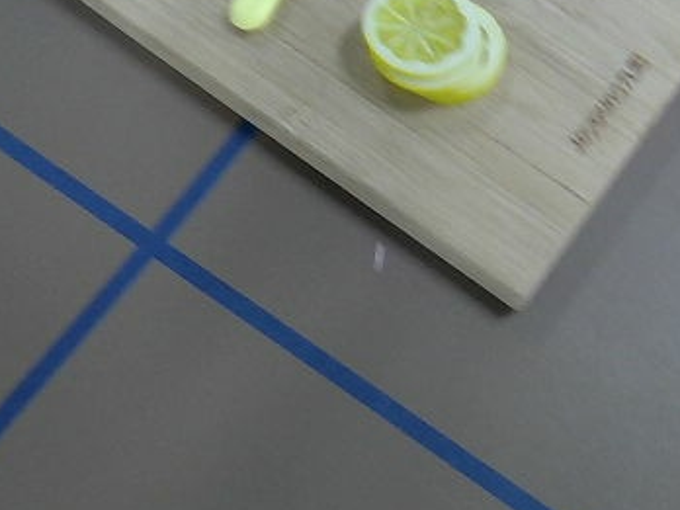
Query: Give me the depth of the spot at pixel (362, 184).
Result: Roughly 450 mm.
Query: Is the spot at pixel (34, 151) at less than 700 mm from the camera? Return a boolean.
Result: True
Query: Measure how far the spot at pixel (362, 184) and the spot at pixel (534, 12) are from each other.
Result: Roughly 140 mm.
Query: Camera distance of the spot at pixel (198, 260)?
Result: Roughly 449 mm.
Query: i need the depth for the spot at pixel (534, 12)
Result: Roughly 488 mm.
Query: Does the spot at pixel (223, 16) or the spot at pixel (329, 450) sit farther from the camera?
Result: The spot at pixel (223, 16).
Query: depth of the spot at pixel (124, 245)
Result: Roughly 452 mm.
